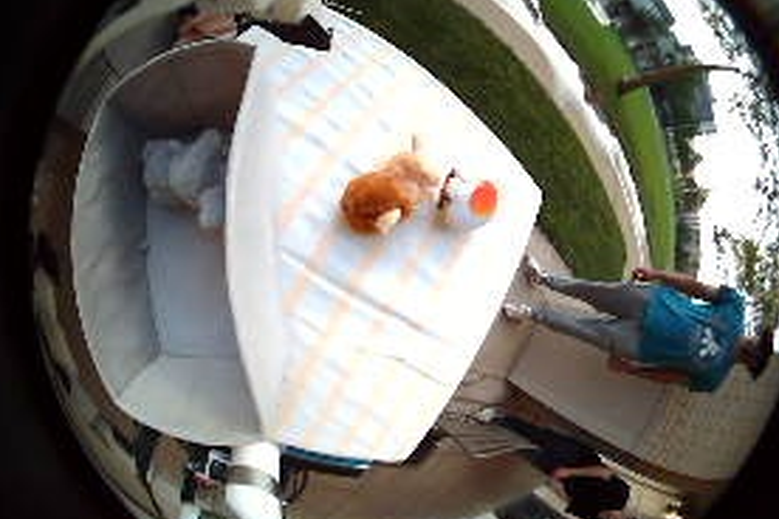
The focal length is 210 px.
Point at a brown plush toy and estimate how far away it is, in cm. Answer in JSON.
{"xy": [385, 196], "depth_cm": 23.9}
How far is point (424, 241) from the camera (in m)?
0.343
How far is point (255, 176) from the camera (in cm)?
15.5
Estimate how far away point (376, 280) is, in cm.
31.2
